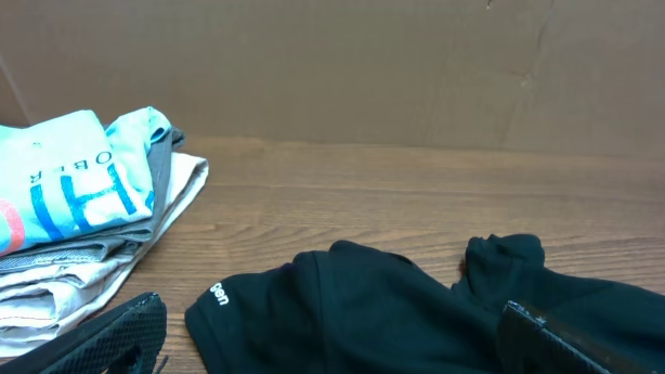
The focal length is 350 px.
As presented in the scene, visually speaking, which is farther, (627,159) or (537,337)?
(627,159)

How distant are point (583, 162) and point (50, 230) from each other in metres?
0.76

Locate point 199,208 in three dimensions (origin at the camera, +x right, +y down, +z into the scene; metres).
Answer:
(-0.156, 0.026, 0.415)

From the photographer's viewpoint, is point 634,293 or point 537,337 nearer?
point 537,337

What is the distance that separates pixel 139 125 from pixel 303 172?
218 millimetres

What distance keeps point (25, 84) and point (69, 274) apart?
0.45m

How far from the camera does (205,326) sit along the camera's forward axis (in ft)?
0.86

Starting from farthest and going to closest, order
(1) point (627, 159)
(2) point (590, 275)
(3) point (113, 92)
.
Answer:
(1) point (627, 159) → (3) point (113, 92) → (2) point (590, 275)

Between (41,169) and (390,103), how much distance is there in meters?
0.46

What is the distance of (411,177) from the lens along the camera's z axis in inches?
20.75

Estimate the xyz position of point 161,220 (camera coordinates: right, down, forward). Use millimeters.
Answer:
(-177, 35, 365)

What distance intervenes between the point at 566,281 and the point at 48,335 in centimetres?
43.0

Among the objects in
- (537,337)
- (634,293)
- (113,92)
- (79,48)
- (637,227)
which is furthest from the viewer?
(113,92)

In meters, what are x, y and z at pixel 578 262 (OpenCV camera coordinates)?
(0.272, 0.084, 0.382)

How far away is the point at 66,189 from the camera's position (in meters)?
0.28

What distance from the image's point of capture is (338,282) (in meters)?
0.22

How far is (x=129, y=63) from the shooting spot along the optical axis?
1.734 ft

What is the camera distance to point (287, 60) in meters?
0.54

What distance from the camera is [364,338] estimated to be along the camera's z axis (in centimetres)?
20.8

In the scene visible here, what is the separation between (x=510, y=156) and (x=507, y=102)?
0.313ft

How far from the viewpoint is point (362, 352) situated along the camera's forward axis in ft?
0.66

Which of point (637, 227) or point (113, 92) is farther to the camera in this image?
point (113, 92)

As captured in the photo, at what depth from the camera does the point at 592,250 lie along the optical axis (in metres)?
0.40
